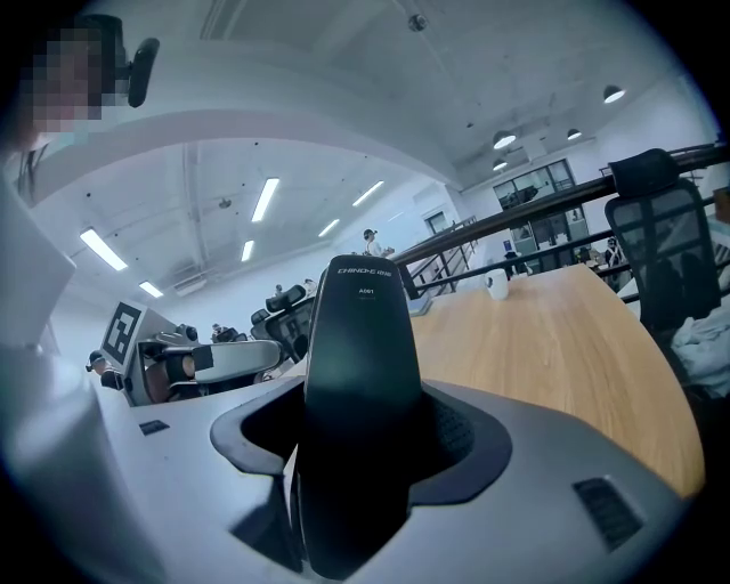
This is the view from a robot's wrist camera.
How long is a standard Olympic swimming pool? 50 metres
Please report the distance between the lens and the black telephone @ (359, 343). Maybe 0.09 m.
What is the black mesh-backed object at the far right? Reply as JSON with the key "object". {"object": "office chair"}
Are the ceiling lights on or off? They are on
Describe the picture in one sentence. A fisheye view of a bright white office shows a black CHINO-E handset in the foreground, a wooden table beside it, and chairs, railings and people in the background.
